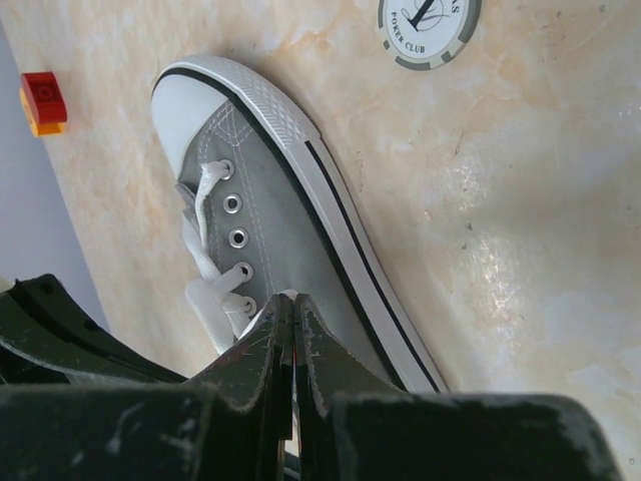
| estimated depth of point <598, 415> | 15.1 centimeters |
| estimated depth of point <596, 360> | 14.6 centimeters |
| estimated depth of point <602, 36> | 12.0 centimeters |
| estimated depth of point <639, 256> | 12.9 centimeters |
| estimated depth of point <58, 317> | 22.7 centimeters |
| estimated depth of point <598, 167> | 13.0 centimeters |
